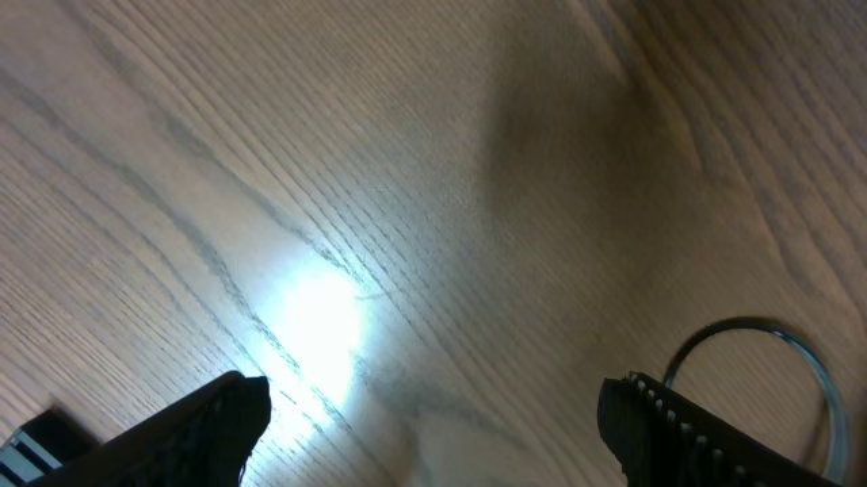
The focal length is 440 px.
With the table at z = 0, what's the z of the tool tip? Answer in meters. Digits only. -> 0.161
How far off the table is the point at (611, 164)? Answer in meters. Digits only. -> 0.000
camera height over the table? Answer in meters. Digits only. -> 0.249
